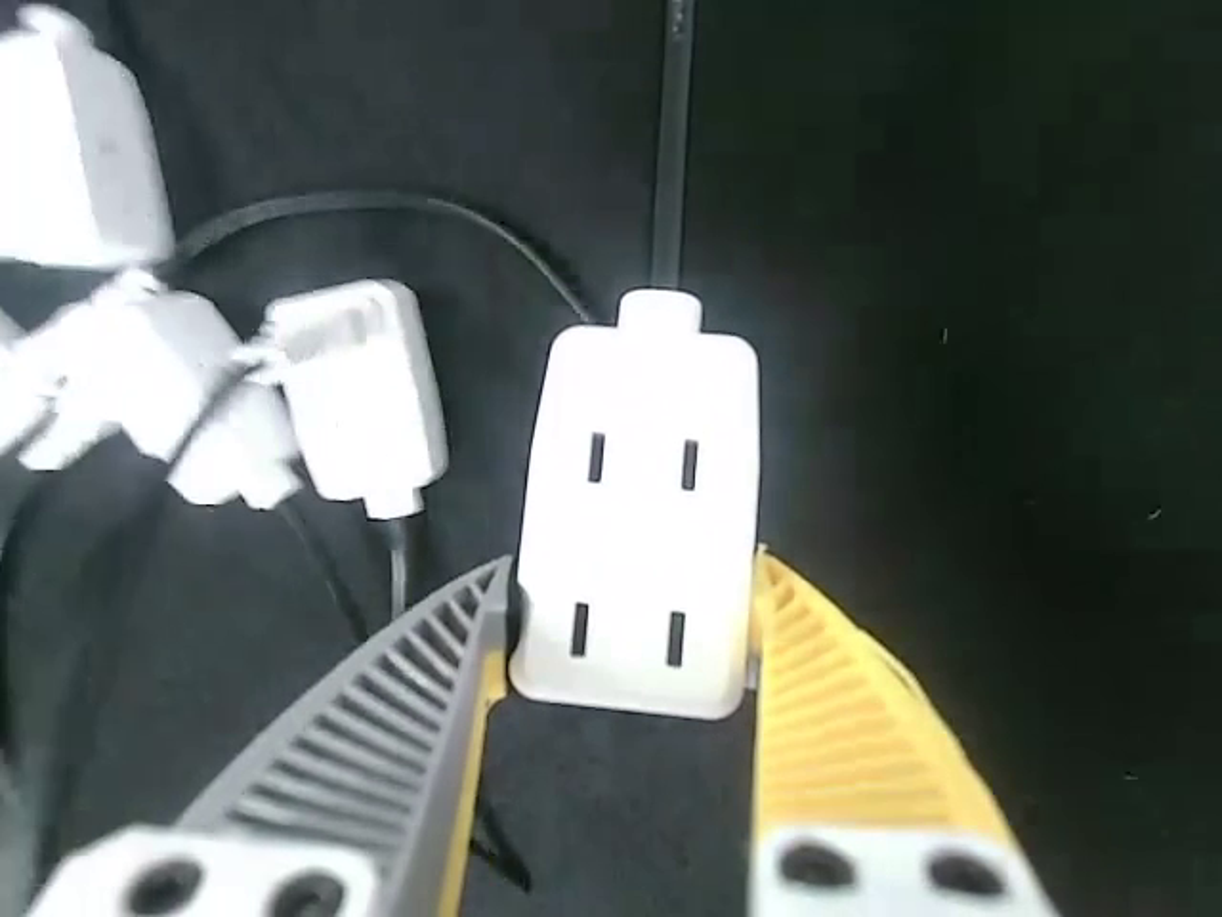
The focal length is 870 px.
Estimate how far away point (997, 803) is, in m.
0.224
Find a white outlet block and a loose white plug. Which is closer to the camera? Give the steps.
White outlet block: pixel (640, 488), depth ≈ 12.7 cm
Loose white plug: pixel (358, 392), depth ≈ 19.7 cm
Comparison: 12.7 < 19.7
Closer: white outlet block
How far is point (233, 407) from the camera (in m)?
0.205
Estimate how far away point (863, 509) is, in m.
0.214
